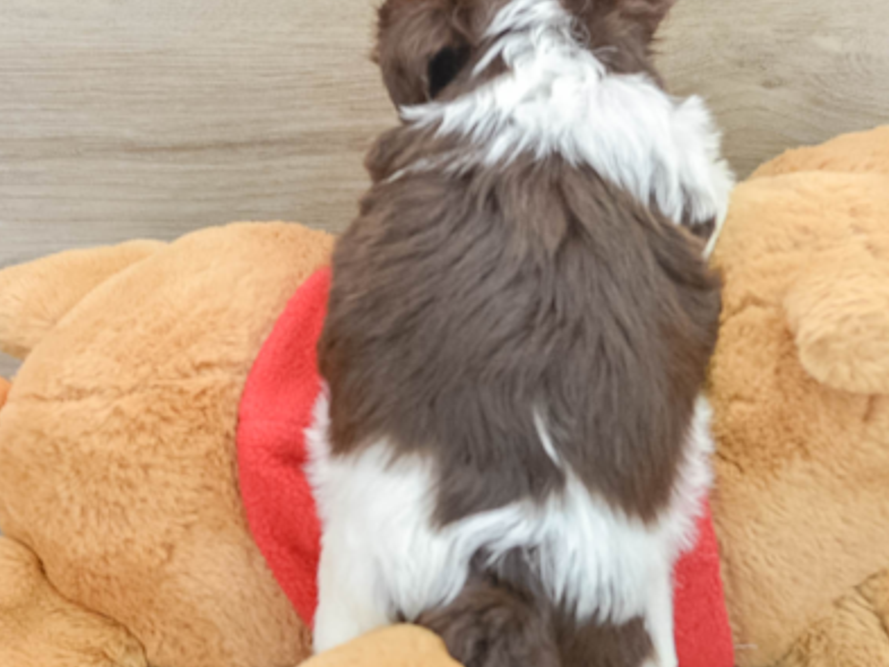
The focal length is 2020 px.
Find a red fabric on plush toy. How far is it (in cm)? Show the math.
Location: (301, 527)
Edge pixels: (238, 414), (731, 650)
Span in pixels = √((731 − 238)² + (650 − 414)²) = 547 px
Physical span ≈ 18.2 cm
Depth = focal length × physical span ÷ span in pixels = 2020 × 18.2 ÷ 547 = 67.2 cm
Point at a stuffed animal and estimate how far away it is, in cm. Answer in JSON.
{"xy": [792, 582], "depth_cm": 67.9}
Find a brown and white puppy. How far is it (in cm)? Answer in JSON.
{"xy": [525, 367], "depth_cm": 61.0}
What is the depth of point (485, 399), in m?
0.611
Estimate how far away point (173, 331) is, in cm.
69.4
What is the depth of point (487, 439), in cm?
61.1
